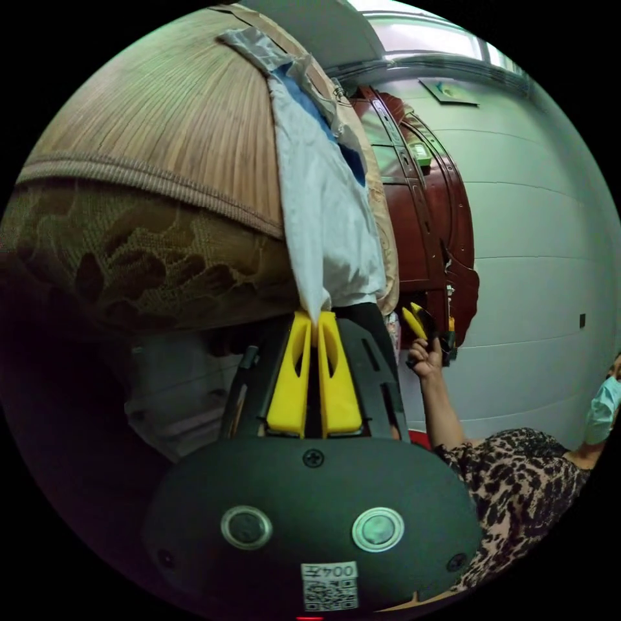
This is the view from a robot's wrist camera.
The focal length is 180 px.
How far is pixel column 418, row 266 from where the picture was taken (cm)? 136.1
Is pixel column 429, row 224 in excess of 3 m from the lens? no
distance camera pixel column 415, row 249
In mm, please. 1362
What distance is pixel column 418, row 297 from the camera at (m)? 1.447
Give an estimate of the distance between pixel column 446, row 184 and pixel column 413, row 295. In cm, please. 146.1
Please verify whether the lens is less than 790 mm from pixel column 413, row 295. no
